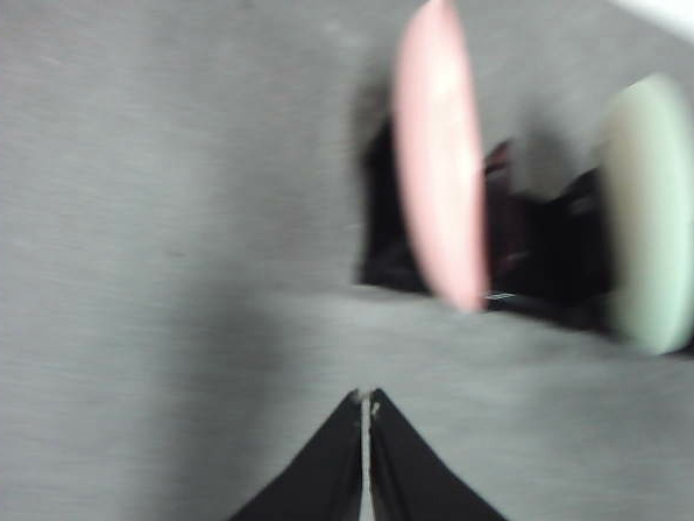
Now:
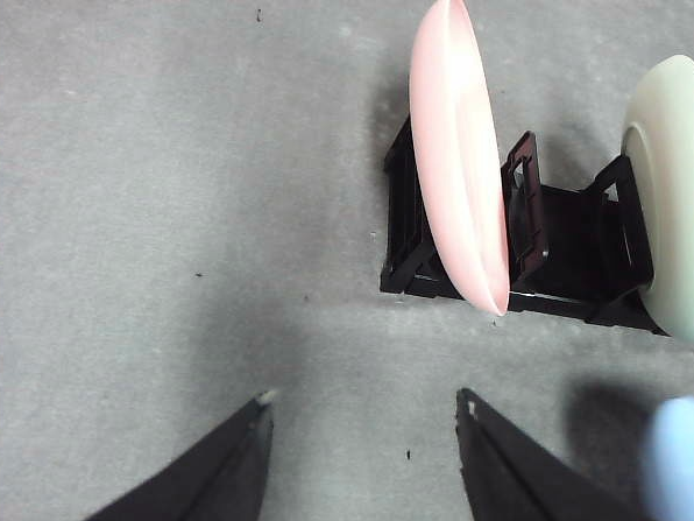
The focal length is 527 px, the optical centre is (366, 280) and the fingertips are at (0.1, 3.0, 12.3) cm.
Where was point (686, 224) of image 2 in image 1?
[646, 236]
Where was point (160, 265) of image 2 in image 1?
[136, 242]
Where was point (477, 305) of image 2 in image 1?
[451, 303]
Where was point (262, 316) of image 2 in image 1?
[235, 300]
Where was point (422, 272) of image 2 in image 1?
[396, 266]
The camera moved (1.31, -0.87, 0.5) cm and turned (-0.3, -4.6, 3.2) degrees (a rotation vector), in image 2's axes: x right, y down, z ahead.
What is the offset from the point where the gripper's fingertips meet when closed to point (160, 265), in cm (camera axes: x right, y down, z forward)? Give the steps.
Match in image 1: (136, 242)
Lens distortion: small
Without the rotation = (136, 242) rotated by (0.3, 4.6, -3.2) degrees = (183, 252)
Shift in x = 183 - 160 = 23 px
Pixels from centre = 183 - 366 = -183 px
Depth = (focal length × move right - pixels from centre × move ahead) / shift = (527 × 1.31 - (-183) × 0.5) / 23 = (690.37 - (-91.5)) / 23 = 781.87 / 23 = 34.0 cm
Right of the camera = (x - centre x) × depth / focal length = (160 - 366) × 34.0 / 527 = -13.3 cm
Down from the camera = (y - centre y) × depth / focal length = (265 - 280) × 34.0 / 527 = -1.0 cm
Offset = (right, down, depth) - fingertips = (-13.3, -1.0, 34.0) - (0.1, 3.0, 12.3) = (-13.4, -4.0, 21.7) cm
If I closed now, would that point be between the fingertips? no
